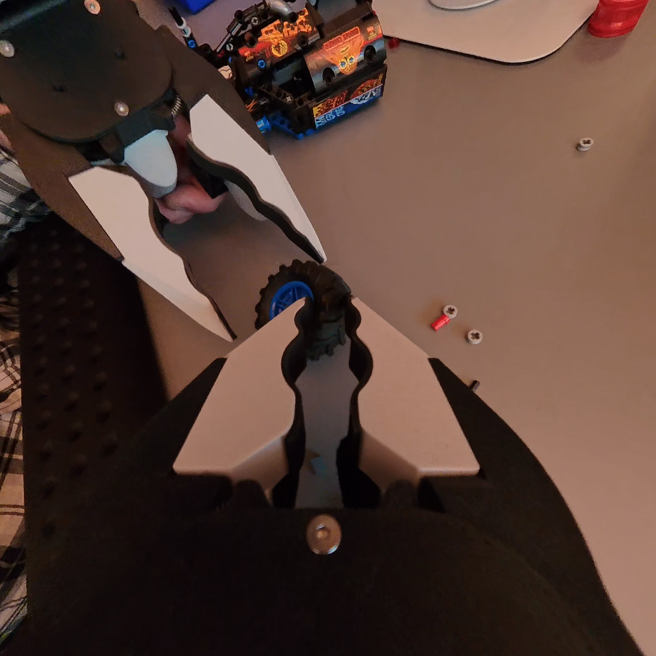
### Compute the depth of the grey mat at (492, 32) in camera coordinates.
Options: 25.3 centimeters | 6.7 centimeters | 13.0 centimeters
25.3 centimeters

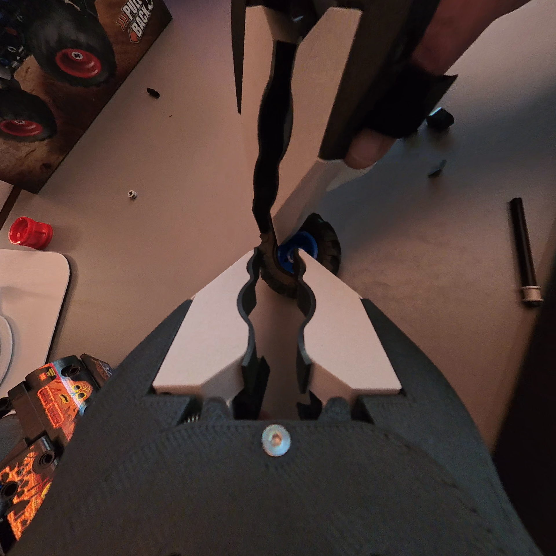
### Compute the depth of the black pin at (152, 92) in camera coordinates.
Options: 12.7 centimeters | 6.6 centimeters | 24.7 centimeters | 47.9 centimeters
24.7 centimeters

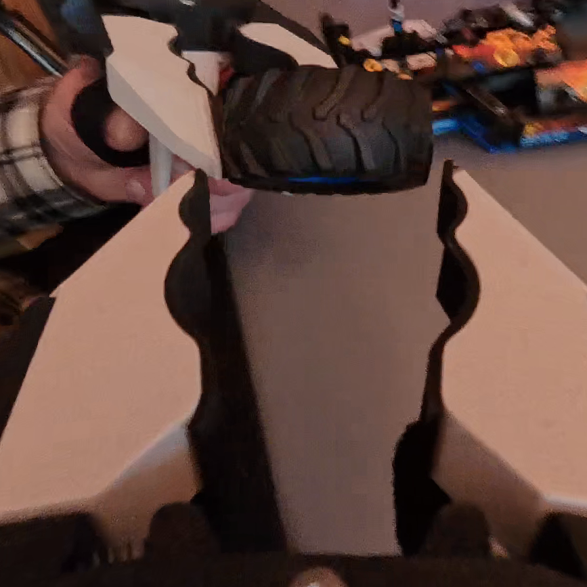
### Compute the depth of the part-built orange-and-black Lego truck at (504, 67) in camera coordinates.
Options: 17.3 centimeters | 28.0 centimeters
28.0 centimeters

